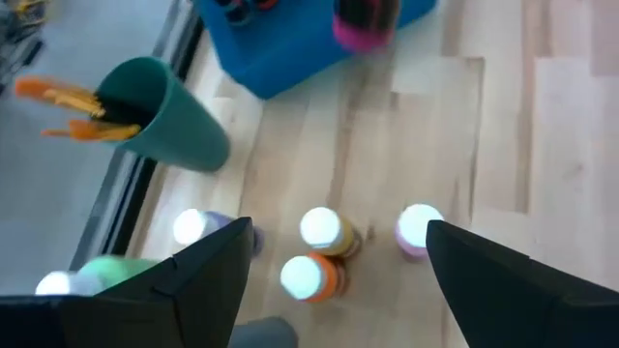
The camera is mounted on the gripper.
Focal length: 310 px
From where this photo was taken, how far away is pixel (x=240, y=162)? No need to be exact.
0.36 metres.
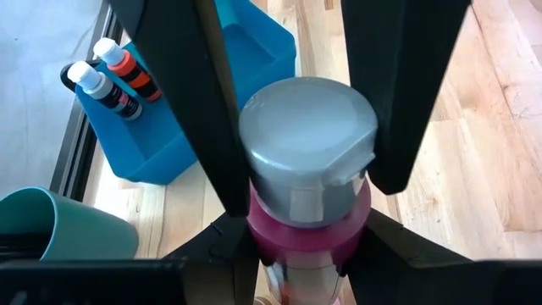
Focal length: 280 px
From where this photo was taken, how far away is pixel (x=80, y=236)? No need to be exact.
0.24 metres.
